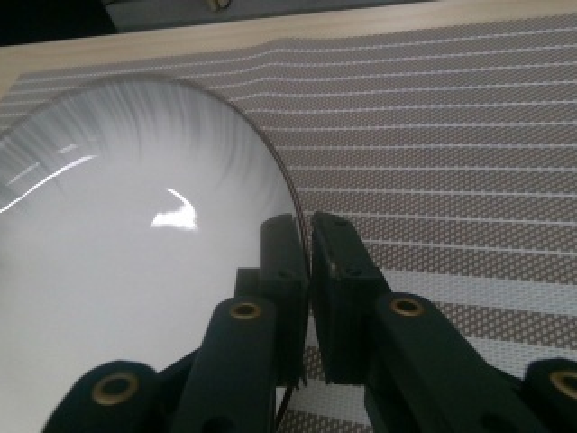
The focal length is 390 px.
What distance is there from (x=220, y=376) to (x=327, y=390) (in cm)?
10.0

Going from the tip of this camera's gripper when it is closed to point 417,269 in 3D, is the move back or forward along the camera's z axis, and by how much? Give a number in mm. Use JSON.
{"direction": "forward", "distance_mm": 47}

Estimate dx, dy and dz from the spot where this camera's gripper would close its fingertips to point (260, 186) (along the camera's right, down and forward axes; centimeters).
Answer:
(-1.3, -1.7, 2.8)

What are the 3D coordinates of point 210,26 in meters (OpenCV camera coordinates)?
(-0.059, -0.143, 0.291)

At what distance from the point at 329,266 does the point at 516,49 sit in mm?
197

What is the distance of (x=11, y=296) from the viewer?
0.176 m

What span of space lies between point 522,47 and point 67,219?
0.245 m

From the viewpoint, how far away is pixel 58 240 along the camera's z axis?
178 millimetres

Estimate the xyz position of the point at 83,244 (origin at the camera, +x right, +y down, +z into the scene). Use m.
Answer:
(-0.096, 0.013, 0.177)

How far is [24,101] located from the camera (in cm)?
29.5

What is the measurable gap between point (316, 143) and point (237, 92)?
71 millimetres

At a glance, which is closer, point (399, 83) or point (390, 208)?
point (390, 208)

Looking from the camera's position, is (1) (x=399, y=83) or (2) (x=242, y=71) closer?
(1) (x=399, y=83)

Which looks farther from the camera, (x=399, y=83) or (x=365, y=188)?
(x=399, y=83)

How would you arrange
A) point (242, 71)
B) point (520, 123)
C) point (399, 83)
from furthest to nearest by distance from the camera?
point (242, 71) > point (399, 83) > point (520, 123)

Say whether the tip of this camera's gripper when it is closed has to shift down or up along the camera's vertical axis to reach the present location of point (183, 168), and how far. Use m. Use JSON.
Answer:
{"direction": "up", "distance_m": 0.027}

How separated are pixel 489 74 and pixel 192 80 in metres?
0.178

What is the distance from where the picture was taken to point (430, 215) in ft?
0.563

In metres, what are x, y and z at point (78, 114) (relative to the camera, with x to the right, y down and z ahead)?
(-0.093, -0.045, 0.168)

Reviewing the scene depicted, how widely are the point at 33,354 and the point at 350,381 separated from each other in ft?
0.532

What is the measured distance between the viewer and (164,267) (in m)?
0.170

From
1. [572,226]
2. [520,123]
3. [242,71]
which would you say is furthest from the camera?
[242,71]

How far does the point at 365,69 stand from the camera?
0.229 m

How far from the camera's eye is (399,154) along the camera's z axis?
19.2 cm

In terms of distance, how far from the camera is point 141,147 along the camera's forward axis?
168 mm

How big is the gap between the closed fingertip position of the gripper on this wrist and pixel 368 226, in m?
0.070

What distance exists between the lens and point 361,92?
21.9 cm
